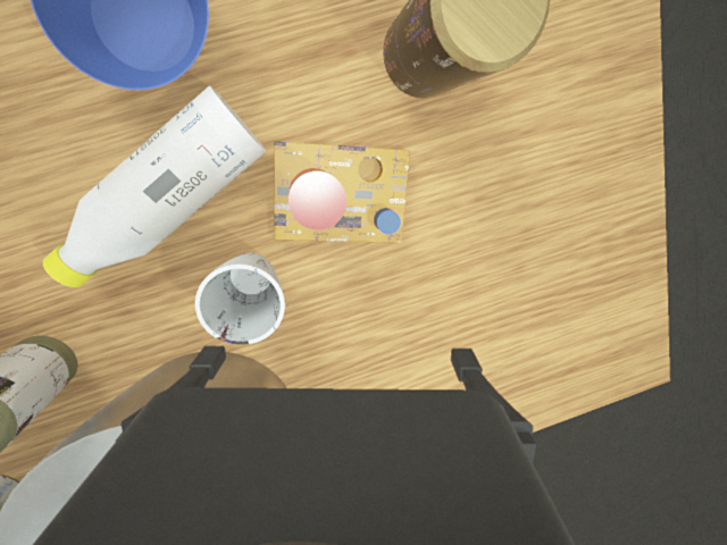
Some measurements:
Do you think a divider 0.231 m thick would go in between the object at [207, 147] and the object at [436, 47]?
no

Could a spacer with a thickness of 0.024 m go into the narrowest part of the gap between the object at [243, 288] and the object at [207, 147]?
yes

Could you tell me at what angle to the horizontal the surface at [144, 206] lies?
11°

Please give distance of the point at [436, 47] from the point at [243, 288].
0.238 m

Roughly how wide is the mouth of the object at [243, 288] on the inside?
0.055 m

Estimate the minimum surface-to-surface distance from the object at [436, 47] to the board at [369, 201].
0.041 m

